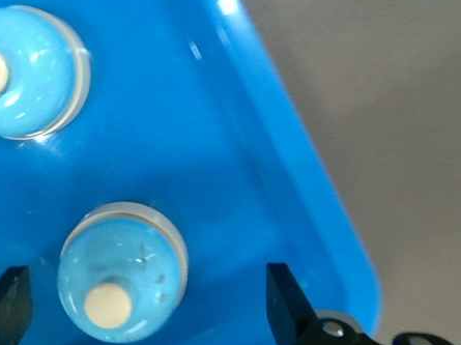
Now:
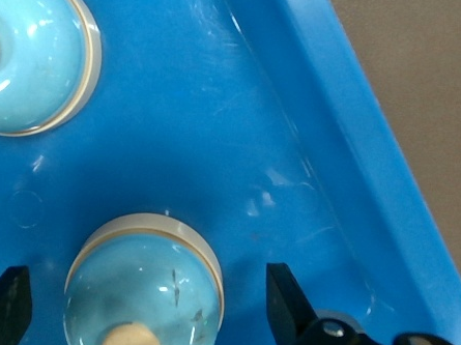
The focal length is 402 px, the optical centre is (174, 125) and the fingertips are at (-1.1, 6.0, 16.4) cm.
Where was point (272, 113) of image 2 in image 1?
[225, 123]
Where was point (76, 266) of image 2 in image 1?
[68, 242]
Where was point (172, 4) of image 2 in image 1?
[147, 36]
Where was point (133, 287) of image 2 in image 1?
[111, 258]
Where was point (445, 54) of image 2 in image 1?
[364, 75]
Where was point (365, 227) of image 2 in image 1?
[294, 213]
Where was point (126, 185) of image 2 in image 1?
[110, 179]
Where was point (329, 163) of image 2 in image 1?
[267, 163]
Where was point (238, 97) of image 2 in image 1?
[198, 110]
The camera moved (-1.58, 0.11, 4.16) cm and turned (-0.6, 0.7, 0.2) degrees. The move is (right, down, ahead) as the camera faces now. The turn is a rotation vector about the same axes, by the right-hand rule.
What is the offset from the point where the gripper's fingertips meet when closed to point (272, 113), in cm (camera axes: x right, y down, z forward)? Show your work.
Match in image 1: (225, 123)
Lens distortion: small
Corrected for the turn = (225, 123) rotated by (0.6, -0.7, -0.2) degrees = (220, 119)
Disparity in x = 220 - 272 = -52 px
Pixels from centre = 220 - 174 = 46 px
Depth = (focal length * move right - pixels from centre * move ahead) / disparity = (402 * (-1.58) - 46 * 4.16) / (-52) = (-635.16 - 191.36) / (-52) = -826.52 / (-52) = 15.9 cm
Right of the camera = (x - centre x) * depth / focal length = (272 - 174) * 15.9 / 402 = 3.9 cm
Down from the camera = (y - centre y) * depth / focal length = (113 - 125) * 15.9 / 402 = -0.5 cm
Offset = (right, down, depth) - fingertips = (3.9, -0.5, 15.9) - (-1.1, 6.0, 16.4) = (5.0, -6.5, -0.5) cm
Between the fingers? no
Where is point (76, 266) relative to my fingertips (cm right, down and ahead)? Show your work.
Match in image 1: (68, 242)
Lens distortion: small
Corrected for the turn = (68, 242) rotated by (0.6, -0.7, -0.2) degrees = (63, 238)
Disparity in y = 238 - 266 = -28 px
Pixels from centre = 238 - 125 = 113 px
Depth = (focal length * move down - pixels from centre * move ahead) / disparity = (402 * 0.11 - 113 * 4.16) / (-28) = (44.22 - 470.08) / (-28) = -425.86 / (-28) = 15.2 cm
Right of the camera = (x - centre x) * depth / focal length = (76 - 174) * 15.2 / 402 = -3.7 cm
Down from the camera = (y - centre y) * depth / focal length = (266 - 125) * 15.2 / 402 = 5.3 cm
Offset = (right, down, depth) - fingertips = (-3.7, 5.3, 15.2) - (-1.1, 6.0, 16.4) = (-2.6, -0.7, -1.2) cm
Between the fingers? maybe
